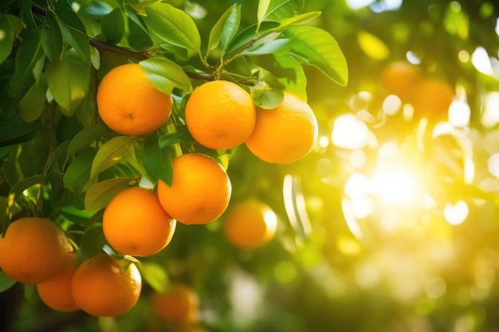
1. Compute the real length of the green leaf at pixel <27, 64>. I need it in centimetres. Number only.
7.2
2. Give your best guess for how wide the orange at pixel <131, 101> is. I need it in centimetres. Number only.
7.3
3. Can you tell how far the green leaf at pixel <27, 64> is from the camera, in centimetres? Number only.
85.5
